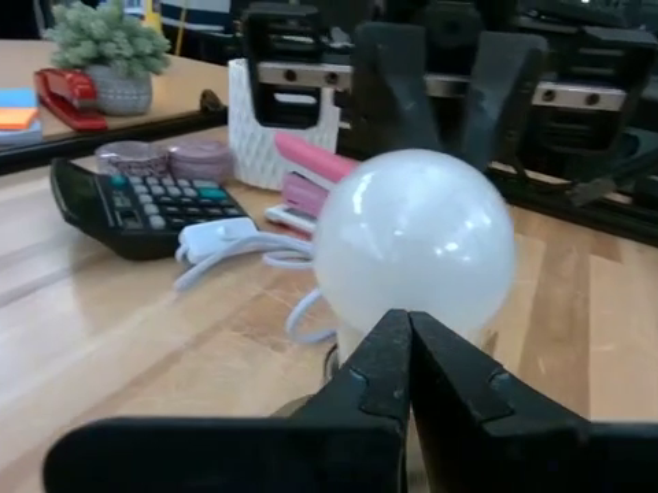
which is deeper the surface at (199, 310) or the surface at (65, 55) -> surface at (65, 55)
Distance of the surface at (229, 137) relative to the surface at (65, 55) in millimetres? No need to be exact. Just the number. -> 286
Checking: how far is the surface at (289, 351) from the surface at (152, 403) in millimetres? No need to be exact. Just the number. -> 80
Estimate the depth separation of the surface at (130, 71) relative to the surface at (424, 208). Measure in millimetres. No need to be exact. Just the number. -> 484
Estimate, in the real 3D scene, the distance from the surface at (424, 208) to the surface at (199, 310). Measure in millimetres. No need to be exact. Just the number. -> 211
